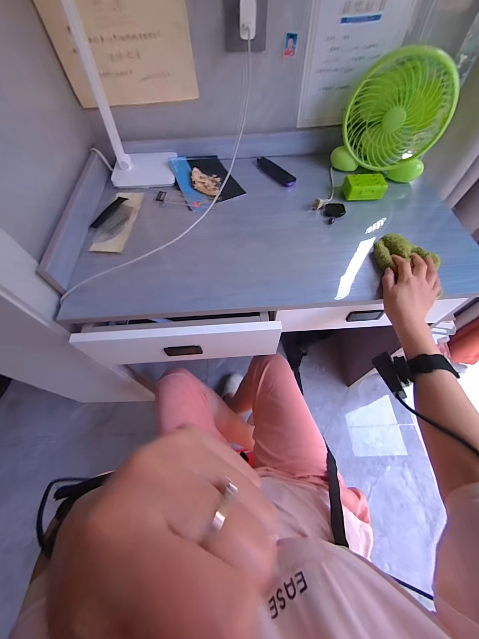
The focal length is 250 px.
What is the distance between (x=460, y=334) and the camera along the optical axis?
105.9 centimetres

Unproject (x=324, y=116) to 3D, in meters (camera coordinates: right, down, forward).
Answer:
(0.223, -0.533, 0.644)

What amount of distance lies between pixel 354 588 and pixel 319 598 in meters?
0.03

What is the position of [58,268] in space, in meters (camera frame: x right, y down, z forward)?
(-0.342, -0.096, 0.465)

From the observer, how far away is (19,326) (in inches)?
29.34

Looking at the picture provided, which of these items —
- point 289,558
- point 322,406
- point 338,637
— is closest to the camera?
point 338,637

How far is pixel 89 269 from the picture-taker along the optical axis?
1.706 feet

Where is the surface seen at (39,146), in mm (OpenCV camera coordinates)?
(-409, -355, 503)

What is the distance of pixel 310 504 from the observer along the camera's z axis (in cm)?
40.5

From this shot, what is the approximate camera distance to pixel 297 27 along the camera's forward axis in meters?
0.51

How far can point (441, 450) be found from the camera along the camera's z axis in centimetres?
31.2

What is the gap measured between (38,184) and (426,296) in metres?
0.77

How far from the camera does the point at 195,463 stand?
9.6 cm

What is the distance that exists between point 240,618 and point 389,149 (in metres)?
0.79

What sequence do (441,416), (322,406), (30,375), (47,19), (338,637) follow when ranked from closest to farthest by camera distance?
(338,637) → (441,416) → (47,19) → (30,375) → (322,406)

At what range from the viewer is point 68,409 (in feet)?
3.62

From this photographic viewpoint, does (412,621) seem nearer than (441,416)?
Yes

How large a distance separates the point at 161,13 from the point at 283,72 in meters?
0.27

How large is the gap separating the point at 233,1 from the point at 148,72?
0.22 m

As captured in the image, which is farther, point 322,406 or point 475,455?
point 322,406

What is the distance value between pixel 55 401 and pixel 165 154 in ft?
3.68

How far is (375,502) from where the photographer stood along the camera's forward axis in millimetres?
885
